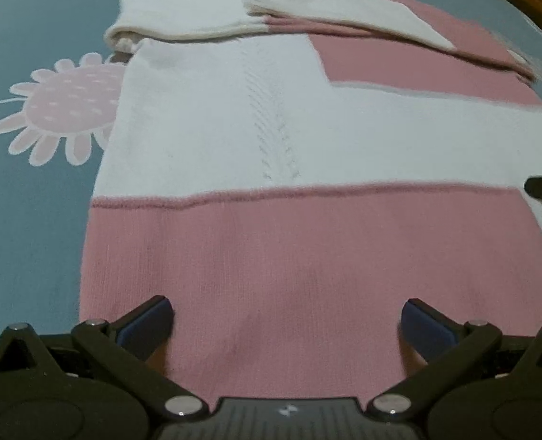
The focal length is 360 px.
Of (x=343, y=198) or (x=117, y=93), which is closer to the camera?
(x=343, y=198)

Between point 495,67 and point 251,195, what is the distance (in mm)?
353

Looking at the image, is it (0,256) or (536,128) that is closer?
(0,256)

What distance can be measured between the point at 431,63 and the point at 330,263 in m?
0.255

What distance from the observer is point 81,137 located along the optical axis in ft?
0.658

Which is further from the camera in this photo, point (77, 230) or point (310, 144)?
point (310, 144)

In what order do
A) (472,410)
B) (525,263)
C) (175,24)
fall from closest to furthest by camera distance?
(472,410), (525,263), (175,24)

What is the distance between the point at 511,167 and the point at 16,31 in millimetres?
506

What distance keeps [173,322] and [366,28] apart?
1.045 feet

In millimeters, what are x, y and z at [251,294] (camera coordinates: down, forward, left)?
(33, 155, 9)

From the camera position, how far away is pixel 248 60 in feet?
0.833

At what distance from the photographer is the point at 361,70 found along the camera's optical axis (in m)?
0.268

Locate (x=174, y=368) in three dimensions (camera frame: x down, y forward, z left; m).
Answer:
(0.061, 0.132, 0.040)

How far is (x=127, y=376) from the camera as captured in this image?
0.069 metres

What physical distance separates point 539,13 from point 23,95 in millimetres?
1013

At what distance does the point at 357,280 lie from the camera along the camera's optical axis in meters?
0.165

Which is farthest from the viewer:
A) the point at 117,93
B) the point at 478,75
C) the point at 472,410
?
the point at 478,75

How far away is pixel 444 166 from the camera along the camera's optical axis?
8.61 inches

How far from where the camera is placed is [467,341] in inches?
3.10

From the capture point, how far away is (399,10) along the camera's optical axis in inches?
13.99

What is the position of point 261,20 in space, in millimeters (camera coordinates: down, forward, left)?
(-177, 279, 10)

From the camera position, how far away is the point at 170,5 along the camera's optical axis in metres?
0.291

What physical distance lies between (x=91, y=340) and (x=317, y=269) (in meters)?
0.110
